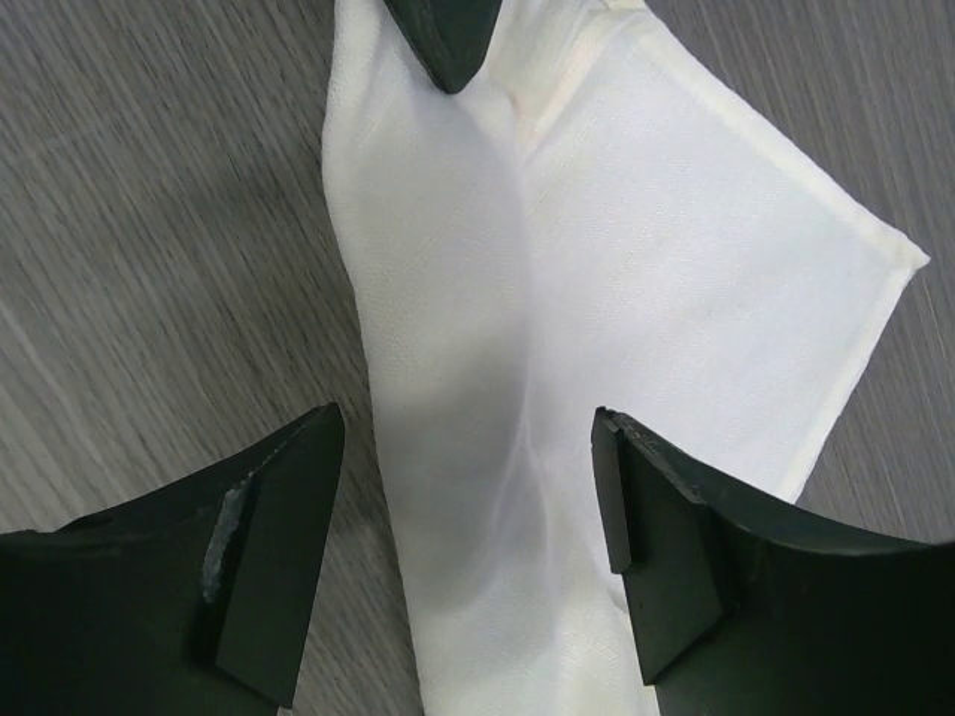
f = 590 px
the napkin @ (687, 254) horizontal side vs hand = Right.
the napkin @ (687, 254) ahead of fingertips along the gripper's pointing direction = 3.0 in.
